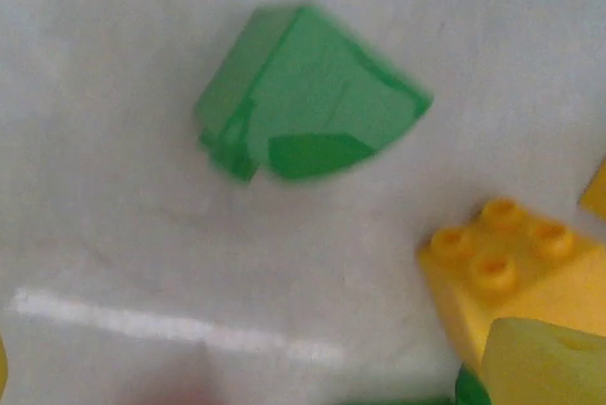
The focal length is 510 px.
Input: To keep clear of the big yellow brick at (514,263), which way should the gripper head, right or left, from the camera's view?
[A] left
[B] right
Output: A
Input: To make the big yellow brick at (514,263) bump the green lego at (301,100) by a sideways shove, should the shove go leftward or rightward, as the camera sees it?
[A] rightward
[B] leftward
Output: B
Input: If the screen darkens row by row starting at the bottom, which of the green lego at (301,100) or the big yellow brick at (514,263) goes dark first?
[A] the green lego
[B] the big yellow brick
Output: B
